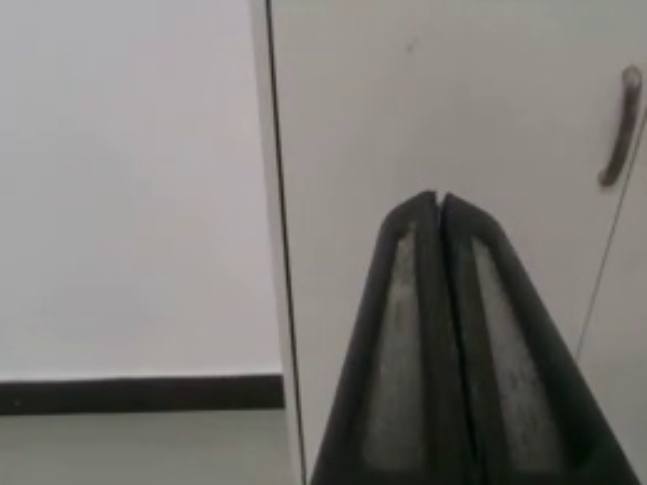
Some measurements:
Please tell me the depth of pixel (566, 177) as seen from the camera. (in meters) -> About 0.647 meters.
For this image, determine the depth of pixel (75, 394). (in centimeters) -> About 129.1 centimeters.
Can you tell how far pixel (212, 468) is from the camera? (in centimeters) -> About 126.3 centimeters.
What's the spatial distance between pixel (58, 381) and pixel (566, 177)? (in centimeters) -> About 91.5 centimeters.
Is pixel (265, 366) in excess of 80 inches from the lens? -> Nope.
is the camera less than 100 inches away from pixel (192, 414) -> Yep.
